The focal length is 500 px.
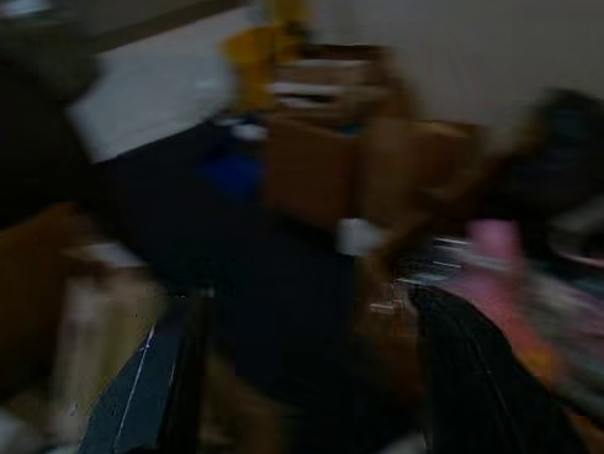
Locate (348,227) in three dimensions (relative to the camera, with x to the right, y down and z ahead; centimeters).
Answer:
(9.7, 0.2, 107.6)

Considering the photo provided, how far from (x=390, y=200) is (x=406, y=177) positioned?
57mm

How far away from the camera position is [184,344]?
0.09 meters

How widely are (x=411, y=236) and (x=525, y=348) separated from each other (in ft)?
0.85

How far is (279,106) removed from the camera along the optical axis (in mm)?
1104

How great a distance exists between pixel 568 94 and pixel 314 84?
0.47 meters

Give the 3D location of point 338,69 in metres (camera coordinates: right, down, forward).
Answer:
(0.073, -0.319, 1.034)

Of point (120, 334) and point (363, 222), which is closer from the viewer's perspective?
point (120, 334)

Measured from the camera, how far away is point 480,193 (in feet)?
2.72

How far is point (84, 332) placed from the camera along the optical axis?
43.6 centimetres

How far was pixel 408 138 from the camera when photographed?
93.6cm

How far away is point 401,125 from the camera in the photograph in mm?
952

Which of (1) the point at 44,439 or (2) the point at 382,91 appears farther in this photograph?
(2) the point at 382,91

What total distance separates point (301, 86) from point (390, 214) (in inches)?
12.82

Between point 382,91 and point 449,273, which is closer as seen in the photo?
point 449,273

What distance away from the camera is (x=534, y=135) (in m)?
0.80

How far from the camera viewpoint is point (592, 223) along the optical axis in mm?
659
